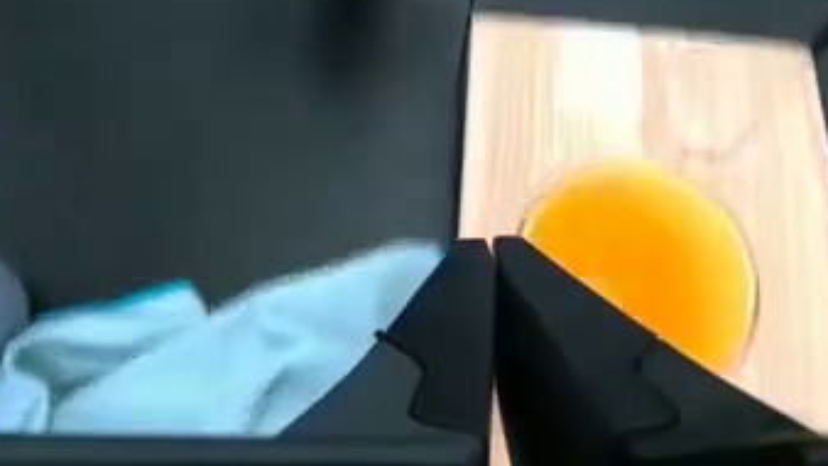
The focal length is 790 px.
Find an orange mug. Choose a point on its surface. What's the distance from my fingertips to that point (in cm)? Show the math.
Where the fingertips would meet: at (489, 268), depth ≈ 10.9 cm
Orange mug: at (640, 261), depth ≈ 28.0 cm
Ahead = object depth - fingertip depth = 28.0 - 10.9 = 17.1 cm
Right of the fingertips ≈ 7.0 cm
Down from the fingertips ≈ 2.7 cm
Straight-line distance = √(ahead² + right² + down²) = √(17.1² + 7.0² + 2.7²) = 18.7 cm
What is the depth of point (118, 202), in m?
0.43
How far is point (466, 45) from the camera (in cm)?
48.8
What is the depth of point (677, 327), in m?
0.27
